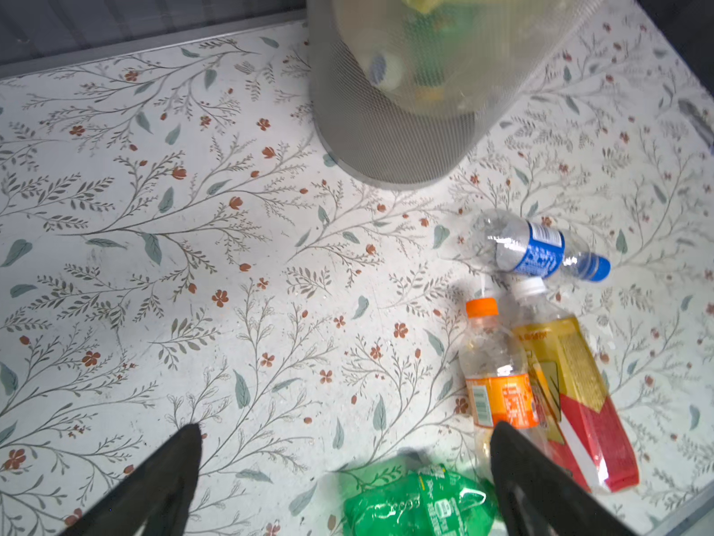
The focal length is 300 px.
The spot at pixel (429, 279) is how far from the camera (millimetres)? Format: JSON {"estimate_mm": 356}
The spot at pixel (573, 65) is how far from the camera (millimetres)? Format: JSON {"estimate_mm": 491}
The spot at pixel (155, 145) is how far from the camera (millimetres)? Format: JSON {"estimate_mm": 345}
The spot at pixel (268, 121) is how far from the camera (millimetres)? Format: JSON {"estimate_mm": 379}
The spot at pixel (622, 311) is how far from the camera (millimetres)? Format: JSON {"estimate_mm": 384}
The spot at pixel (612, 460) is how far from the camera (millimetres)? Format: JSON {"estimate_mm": 265}
